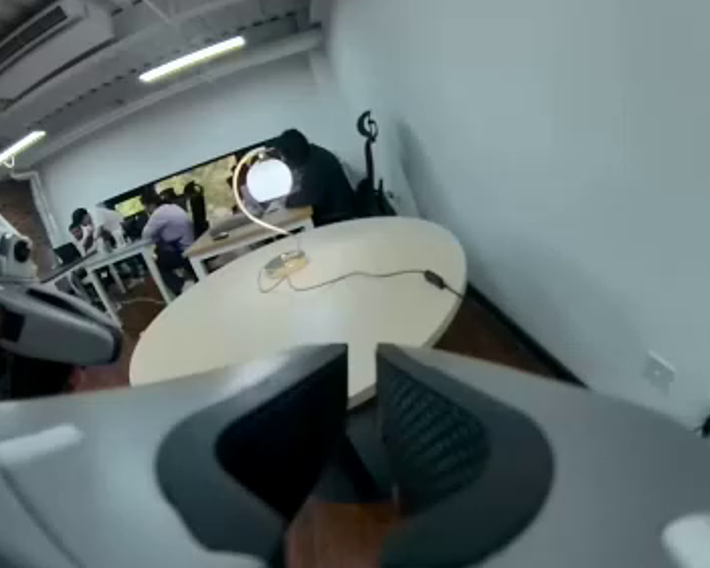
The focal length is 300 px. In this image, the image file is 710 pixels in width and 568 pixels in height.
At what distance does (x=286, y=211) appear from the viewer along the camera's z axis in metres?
1.763

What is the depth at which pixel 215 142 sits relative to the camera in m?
3.693

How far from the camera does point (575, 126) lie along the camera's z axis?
0.560 meters

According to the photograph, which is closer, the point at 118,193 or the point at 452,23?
the point at 452,23

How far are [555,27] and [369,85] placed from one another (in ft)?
6.014

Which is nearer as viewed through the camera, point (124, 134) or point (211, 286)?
point (211, 286)

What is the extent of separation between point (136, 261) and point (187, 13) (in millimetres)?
3324

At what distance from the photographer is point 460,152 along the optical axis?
3.831 ft

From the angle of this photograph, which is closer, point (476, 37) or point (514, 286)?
point (476, 37)

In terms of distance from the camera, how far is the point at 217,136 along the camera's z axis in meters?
3.660

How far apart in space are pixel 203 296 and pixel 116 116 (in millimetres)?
3839

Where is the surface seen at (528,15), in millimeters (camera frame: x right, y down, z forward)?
(436, -624, 489)

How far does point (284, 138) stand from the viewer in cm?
175.7

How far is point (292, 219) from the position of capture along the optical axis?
1610 millimetres

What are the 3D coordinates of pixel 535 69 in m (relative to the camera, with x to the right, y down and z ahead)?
(0.471, -0.521, 0.579)

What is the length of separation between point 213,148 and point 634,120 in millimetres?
4461

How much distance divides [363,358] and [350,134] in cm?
340.4

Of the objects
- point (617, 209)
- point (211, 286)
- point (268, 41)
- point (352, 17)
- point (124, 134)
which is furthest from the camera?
point (124, 134)

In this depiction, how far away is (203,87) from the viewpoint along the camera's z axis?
10.872ft

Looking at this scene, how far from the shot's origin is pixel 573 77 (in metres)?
0.488

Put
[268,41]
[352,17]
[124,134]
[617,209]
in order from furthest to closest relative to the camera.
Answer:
[124,134]
[268,41]
[352,17]
[617,209]

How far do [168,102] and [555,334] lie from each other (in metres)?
4.814

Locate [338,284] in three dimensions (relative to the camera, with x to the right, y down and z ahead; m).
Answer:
(-0.042, 0.001, 0.808)
